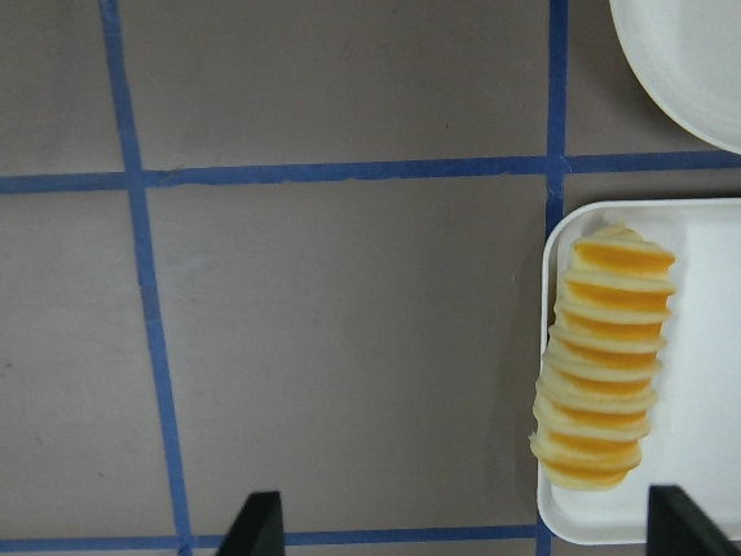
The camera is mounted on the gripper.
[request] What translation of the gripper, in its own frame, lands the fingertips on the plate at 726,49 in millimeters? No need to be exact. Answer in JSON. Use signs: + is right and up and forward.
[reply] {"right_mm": 153, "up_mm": 169, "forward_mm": 174}
